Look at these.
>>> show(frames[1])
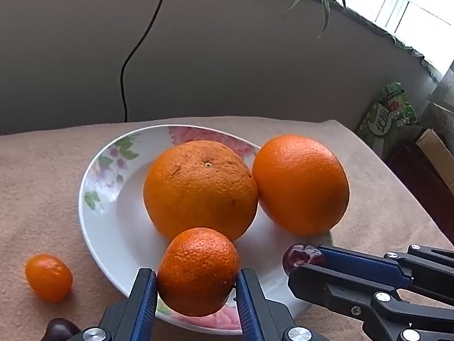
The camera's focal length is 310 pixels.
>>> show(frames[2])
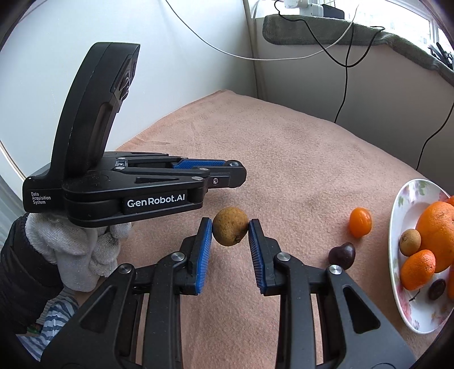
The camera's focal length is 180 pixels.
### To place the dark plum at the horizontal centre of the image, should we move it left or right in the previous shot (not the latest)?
right

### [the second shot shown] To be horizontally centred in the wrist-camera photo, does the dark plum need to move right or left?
left

